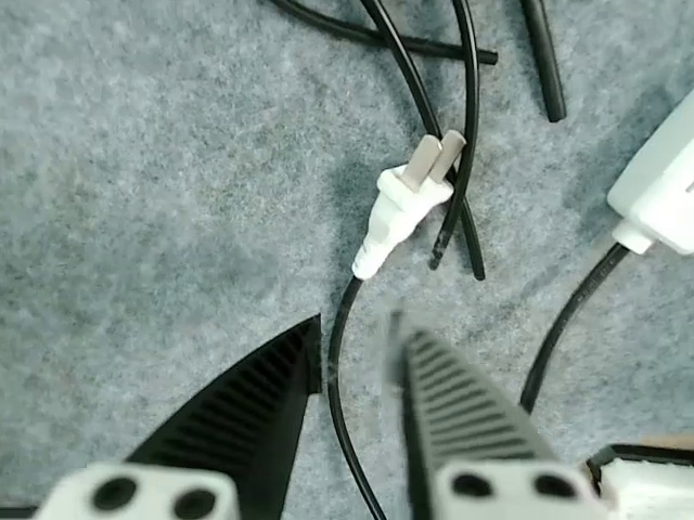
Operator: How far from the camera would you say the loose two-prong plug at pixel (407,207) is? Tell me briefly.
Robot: Looks like 136 millimetres.
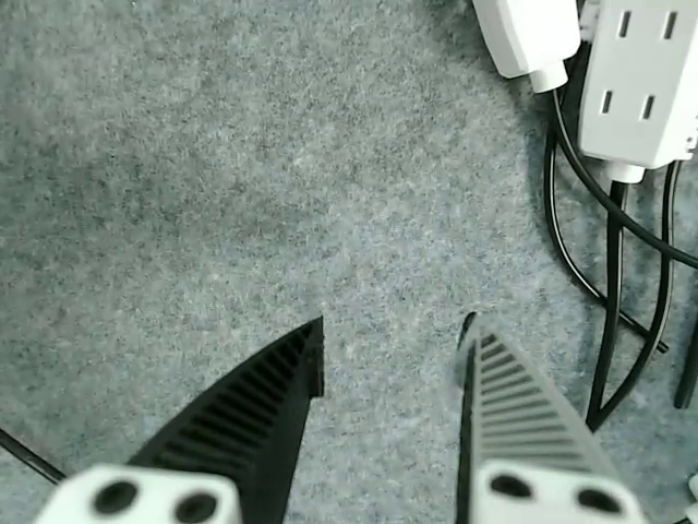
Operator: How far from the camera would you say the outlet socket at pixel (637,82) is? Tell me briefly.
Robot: Looks like 139 millimetres.
